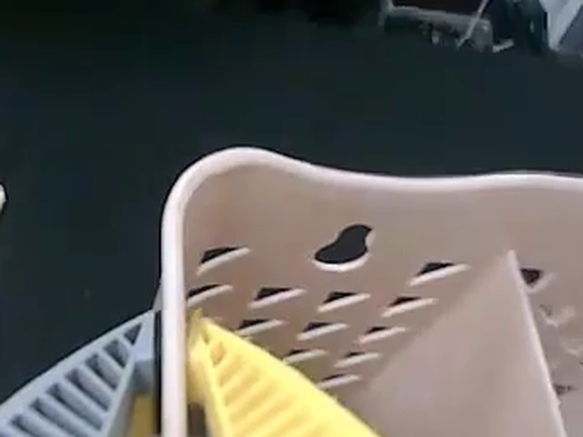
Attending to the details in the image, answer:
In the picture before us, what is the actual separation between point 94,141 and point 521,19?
129.3 cm

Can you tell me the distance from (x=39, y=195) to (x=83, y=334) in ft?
0.261

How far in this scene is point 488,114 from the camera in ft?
1.466

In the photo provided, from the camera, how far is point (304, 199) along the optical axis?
0.530ft

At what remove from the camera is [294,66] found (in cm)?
44.5

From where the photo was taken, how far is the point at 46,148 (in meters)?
0.368

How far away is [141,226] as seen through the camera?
345mm

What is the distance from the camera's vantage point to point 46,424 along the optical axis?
0.097m

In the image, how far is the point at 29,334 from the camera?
0.298m

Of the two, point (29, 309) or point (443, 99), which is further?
point (443, 99)

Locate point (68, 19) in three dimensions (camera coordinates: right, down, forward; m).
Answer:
(-0.131, -0.118, 0.441)

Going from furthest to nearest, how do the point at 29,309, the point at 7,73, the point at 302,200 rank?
the point at 7,73
the point at 29,309
the point at 302,200

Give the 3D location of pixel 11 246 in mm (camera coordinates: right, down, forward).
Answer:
(-121, 12, 324)

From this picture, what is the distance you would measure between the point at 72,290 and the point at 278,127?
0.148 m

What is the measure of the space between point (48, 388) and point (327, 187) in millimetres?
76

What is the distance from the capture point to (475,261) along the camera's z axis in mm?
188

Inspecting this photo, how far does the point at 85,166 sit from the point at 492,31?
1375 mm

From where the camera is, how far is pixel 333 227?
170mm

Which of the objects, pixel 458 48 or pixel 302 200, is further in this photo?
pixel 458 48

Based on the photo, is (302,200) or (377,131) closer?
(302,200)

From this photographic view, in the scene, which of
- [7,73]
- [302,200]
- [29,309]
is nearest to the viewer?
[302,200]

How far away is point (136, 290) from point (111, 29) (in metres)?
0.190

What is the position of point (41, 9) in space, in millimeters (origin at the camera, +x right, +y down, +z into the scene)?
(-148, -124, 443)
